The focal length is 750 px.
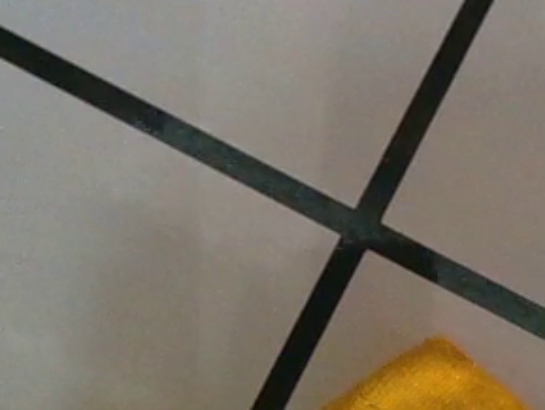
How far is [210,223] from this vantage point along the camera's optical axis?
10.5 centimetres

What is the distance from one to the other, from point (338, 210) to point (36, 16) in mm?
51

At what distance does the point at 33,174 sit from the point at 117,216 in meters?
0.013

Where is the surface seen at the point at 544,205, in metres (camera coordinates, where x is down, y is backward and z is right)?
(0.000, -0.102, 0.039)

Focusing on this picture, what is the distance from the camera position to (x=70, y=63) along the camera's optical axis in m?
0.110

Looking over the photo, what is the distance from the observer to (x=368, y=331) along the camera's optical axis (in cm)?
10.1

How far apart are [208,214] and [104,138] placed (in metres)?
0.018

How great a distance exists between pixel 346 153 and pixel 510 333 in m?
0.034

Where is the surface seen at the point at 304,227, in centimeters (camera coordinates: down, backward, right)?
(0.3, -10.4, 0.5)

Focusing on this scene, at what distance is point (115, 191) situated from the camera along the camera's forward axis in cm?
10.6

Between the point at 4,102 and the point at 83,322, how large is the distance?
32 mm

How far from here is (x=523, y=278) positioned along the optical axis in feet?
0.330

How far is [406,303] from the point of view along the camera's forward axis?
0.101 m

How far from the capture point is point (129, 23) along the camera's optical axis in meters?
0.110

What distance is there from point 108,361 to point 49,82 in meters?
0.039

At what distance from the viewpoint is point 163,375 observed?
0.335 feet

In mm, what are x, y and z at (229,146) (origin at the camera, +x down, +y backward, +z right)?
(-8, -106, -6)

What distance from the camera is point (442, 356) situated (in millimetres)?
99
